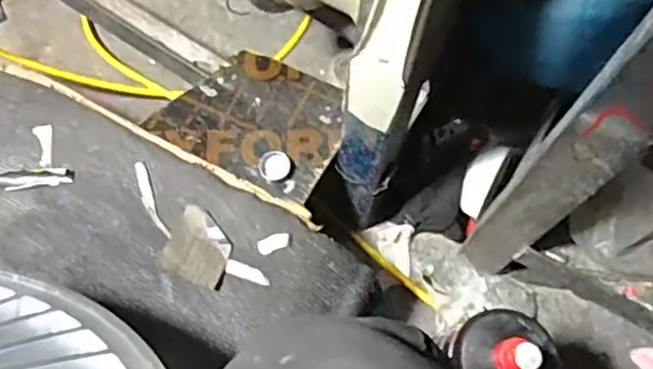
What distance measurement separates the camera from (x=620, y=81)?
0.395m

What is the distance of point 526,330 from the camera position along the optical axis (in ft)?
1.746

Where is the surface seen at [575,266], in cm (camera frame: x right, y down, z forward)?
(25.5, 8.4, 69.1)

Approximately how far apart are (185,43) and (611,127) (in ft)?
1.636

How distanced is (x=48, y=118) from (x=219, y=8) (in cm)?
37.7

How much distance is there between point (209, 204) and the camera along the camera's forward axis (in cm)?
60.2

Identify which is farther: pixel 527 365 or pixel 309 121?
pixel 309 121

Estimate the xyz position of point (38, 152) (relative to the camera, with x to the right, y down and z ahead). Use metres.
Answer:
(-0.287, -0.032, 0.617)

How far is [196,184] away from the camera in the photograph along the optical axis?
0.609 metres

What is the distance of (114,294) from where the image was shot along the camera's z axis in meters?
0.569

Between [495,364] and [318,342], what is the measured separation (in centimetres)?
29.7

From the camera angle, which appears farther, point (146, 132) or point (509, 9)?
point (509, 9)

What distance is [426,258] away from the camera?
793mm

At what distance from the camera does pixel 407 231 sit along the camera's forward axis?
79.0 cm

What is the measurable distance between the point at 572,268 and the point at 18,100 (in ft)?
1.978

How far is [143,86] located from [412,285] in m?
0.423

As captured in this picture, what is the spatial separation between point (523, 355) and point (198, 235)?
0.956 ft

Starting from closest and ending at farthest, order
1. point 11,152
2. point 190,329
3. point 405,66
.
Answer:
point 405,66 < point 190,329 < point 11,152

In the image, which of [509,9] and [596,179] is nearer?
[596,179]

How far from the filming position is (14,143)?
62.1 centimetres

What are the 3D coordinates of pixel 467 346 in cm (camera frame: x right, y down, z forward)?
(11.1, 12.9, 52.8)

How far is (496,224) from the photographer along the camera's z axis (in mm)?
644

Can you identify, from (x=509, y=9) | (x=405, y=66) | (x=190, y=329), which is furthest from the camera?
(x=509, y=9)
